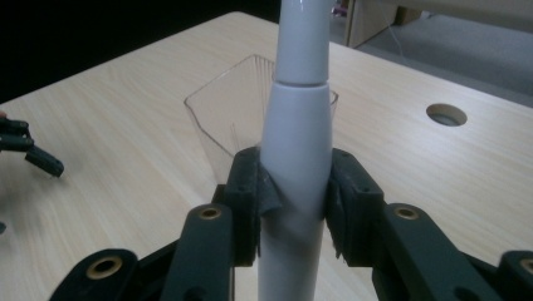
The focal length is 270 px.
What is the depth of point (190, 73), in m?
0.491
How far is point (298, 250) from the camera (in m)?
0.096
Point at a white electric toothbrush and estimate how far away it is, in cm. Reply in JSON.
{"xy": [297, 129], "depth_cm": 8.3}
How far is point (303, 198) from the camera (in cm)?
8.9
